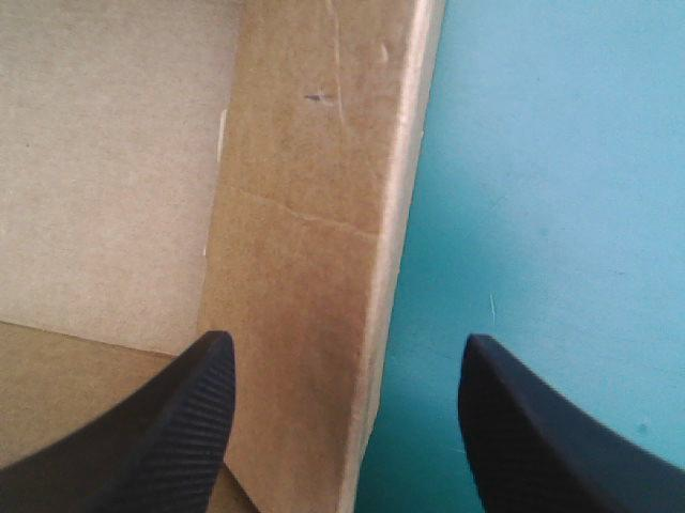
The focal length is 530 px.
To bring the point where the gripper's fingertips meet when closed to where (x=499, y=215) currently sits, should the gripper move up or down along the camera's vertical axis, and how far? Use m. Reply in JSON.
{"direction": "up", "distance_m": 0.039}

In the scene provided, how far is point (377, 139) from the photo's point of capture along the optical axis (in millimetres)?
126

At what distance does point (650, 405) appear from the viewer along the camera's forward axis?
0.706ft

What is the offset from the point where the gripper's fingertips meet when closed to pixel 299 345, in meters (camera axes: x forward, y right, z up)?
(0.024, -0.013, 0.001)

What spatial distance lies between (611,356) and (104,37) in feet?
0.85

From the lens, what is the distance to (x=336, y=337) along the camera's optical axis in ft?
0.43

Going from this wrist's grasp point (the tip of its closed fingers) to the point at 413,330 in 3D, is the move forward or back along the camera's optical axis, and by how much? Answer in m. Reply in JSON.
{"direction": "forward", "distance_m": 0.108}

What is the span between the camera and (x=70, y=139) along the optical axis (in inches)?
9.81

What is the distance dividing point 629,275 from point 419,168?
94 millimetres

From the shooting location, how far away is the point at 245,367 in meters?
0.17

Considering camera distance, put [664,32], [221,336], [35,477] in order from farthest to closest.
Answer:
[664,32], [221,336], [35,477]

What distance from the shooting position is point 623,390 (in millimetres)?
217

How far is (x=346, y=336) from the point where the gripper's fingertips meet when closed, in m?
0.01

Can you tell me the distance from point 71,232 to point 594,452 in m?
0.24

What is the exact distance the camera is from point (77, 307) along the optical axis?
255 millimetres

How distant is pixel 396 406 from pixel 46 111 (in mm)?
211

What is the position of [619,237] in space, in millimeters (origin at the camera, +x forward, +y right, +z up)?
(213, 111, -2)

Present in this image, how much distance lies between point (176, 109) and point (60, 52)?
6.2 cm

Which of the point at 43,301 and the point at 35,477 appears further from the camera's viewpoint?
the point at 43,301

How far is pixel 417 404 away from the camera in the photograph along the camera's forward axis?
0.763 ft

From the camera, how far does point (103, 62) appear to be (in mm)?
243

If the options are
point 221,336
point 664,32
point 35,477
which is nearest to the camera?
point 35,477

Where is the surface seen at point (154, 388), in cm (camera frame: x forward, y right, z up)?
(9.1, -3.2, -2.7)

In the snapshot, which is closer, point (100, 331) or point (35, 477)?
point (35, 477)

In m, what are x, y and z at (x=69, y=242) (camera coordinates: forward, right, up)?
(0.253, -0.129, -0.005)
